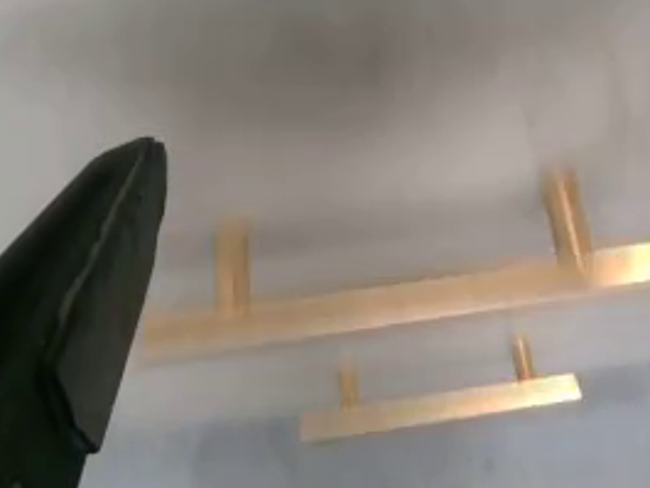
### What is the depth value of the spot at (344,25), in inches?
8.2

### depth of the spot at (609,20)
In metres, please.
0.219

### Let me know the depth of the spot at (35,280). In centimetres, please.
9.6

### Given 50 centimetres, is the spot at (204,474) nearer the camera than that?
no

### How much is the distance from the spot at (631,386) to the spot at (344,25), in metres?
0.532

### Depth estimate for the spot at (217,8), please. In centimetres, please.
19.7

